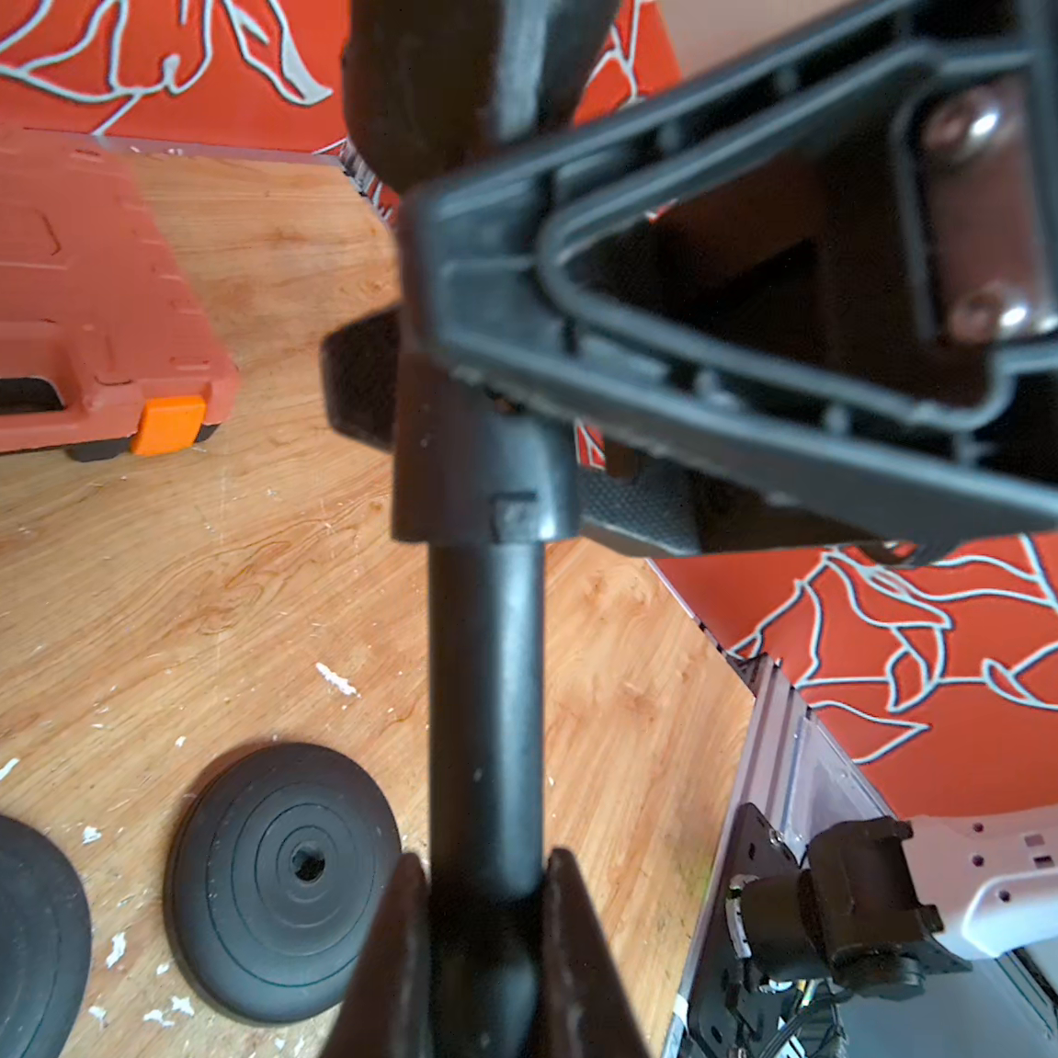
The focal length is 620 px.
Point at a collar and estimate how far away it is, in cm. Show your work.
Position in the image: (483, 470)
Edge pixels: (395, 446), (574, 451)
Span in pixels = sqrt((574 - 395)**2 + (451 - 446)**2) = 179 px
True span ~ 2.2 cm
Depth = focal length * true span / span in pixels = 620 * 2.2 / 179 = 7.6 cm
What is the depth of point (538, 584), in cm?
8.0
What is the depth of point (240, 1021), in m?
0.268
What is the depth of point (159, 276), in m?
0.372
